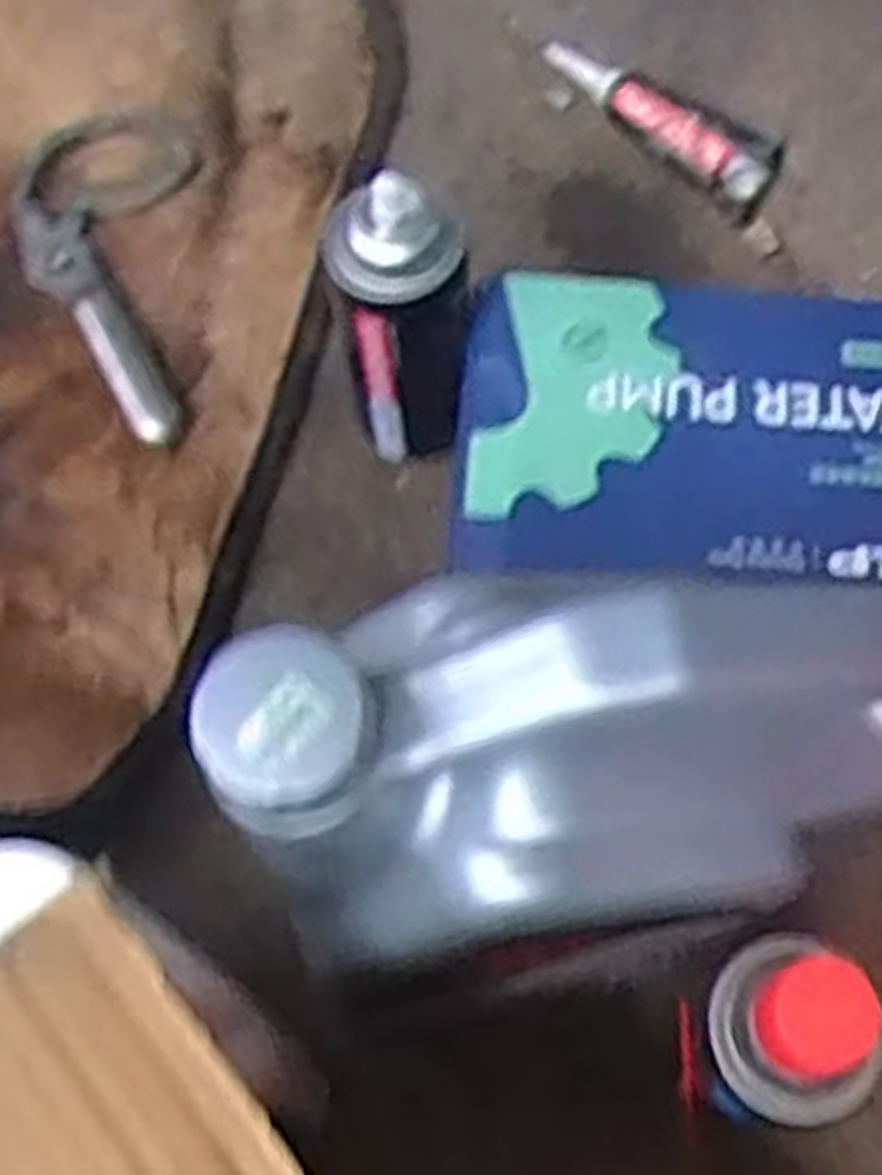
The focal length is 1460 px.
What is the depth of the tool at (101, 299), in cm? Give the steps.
Edge pixels: (158, 110), (139, 441)
True span parallel to the image plane ≈ 17.3 cm
Span in pixels = √((158 − 139)² + (441 − 110)²) = 332 px
Depth = focal length × true span ÷ span in pixels = 1460 × 17.3 ÷ 332 = 76.1 cm
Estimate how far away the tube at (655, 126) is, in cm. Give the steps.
Edge pixels: (553, 39), (760, 212)
True span parallel to the image plane ≈ 14.4 cm
Span in pixels = √((760 − 553)² + (212 − 39)²) = 270 px
Depth = focal length × true span ÷ span in pixels = 1460 × 14.4 ÷ 270 = 77.9 cm
